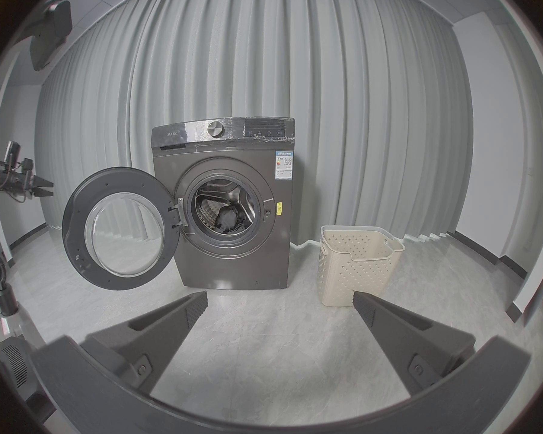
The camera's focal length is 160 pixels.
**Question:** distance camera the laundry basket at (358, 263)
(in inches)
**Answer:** approximately 23 in

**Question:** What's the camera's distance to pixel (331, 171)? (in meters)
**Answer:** approximately 1.09 m

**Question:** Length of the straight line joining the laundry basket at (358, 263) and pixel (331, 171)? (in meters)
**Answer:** approximately 0.74 m

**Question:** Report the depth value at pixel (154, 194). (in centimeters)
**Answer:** approximately 51 cm

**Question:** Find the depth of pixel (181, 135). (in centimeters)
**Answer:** approximately 52 cm

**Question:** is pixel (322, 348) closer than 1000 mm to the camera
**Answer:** yes

